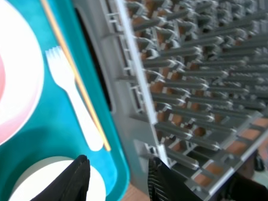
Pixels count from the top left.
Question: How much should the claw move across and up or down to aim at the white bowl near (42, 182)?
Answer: Left by 86 millimetres and down by 109 millimetres.

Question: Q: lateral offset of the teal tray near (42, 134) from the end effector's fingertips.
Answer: Left by 102 millimetres.

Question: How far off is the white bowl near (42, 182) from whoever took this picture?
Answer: 216 millimetres.

